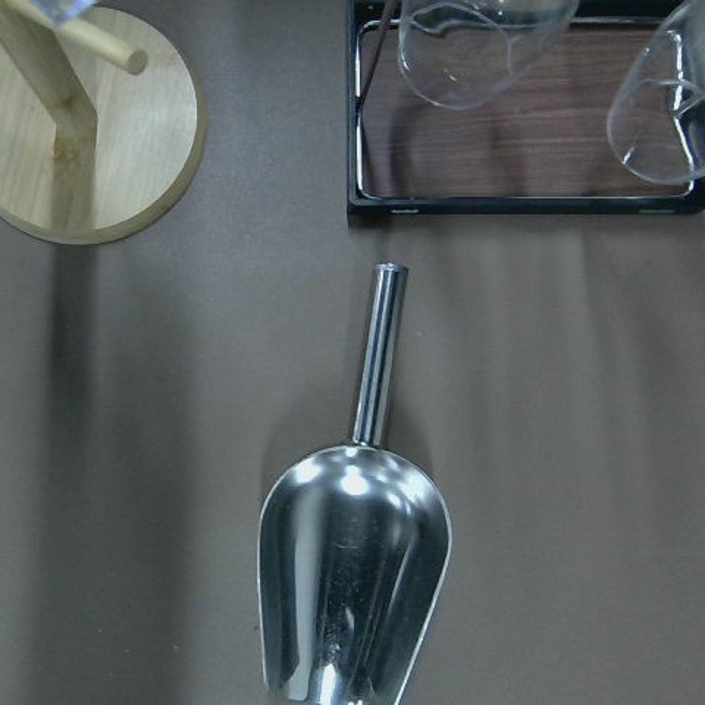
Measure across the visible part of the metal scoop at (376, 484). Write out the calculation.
True size: about 8.0 cm
Edges: (275, 484), (434, 484)
Apparent size = 434 - 275 = 159 px
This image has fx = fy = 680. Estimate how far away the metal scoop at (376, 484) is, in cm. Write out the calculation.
Distance from the camera = focal length * true size / apparent size = 680 * 8.0 / 159 = 34.2 cm
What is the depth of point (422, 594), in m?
0.349
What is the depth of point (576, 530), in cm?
38.0
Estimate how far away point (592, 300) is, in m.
0.398
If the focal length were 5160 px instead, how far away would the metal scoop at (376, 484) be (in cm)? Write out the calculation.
Distance from the camera = focal length * true size / apparent size = 5160 * 8.0 / 159 = 259.6 cm
